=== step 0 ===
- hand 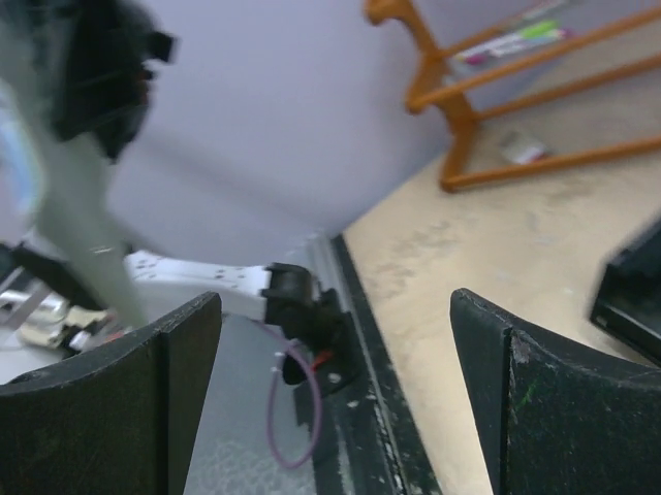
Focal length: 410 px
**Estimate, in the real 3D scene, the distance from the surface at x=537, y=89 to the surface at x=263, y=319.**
roughly 60.8 centimetres

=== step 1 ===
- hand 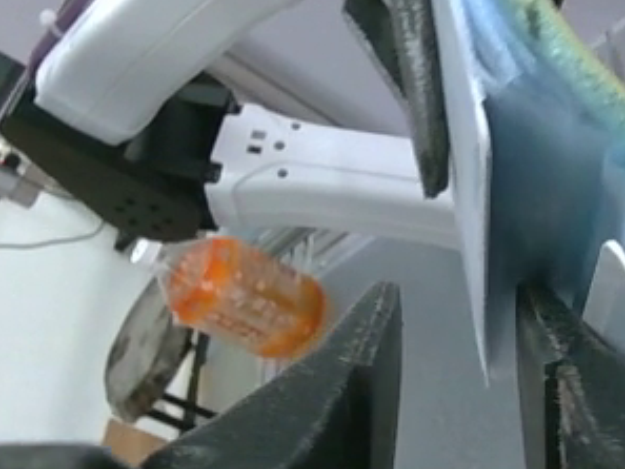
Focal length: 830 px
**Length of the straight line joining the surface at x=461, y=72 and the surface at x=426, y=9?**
roughly 4.3 centimetres

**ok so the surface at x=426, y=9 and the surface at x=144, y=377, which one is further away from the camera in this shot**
the surface at x=144, y=377

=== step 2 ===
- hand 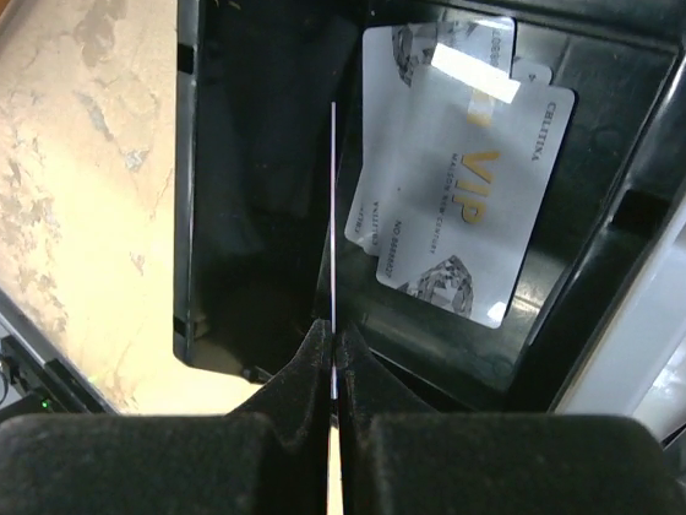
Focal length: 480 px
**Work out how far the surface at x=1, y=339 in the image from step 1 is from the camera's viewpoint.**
roughly 290.6 centimetres

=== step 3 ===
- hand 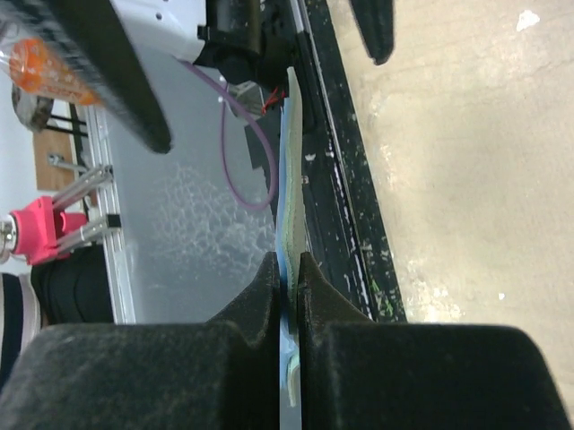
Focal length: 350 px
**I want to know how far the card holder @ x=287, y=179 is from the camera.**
roughly 11.7 centimetres

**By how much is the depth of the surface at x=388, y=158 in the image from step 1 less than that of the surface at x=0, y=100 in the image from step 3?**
180.7 centimetres

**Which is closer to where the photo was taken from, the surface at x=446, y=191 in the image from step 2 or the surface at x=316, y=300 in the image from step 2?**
the surface at x=446, y=191 in the image from step 2

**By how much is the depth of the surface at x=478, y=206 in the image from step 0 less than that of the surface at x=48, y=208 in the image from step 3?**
23.4 centimetres

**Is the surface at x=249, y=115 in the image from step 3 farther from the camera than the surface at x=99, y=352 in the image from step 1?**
no

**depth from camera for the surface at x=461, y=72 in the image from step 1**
roughly 11.4 centimetres

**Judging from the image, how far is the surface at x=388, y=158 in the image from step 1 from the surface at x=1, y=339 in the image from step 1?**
roughly 266.3 centimetres

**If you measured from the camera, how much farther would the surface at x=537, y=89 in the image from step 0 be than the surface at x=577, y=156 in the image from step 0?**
roughly 18.0 centimetres

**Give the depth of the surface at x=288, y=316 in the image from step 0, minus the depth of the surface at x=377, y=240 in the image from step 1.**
-36.0 centimetres

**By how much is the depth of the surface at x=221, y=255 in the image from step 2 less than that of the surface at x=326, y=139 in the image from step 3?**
27.6 centimetres

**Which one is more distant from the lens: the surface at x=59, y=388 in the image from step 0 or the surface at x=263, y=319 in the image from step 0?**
the surface at x=263, y=319 in the image from step 0

